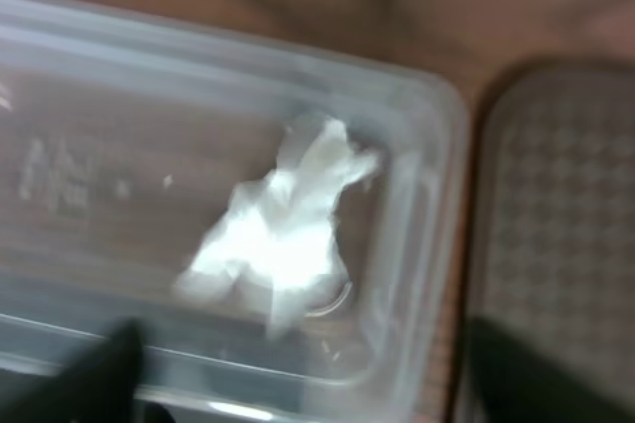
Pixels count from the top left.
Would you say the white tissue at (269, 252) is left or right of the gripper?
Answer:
Going by the photo, left.
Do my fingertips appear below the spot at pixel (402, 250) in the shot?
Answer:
Yes.
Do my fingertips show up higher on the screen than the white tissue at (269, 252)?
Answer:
No.
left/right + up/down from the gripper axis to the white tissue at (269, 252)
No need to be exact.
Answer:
Go 1 inch to the left and 3 inches down.
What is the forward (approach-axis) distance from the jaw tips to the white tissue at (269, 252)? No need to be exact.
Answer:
5 inches ahead.
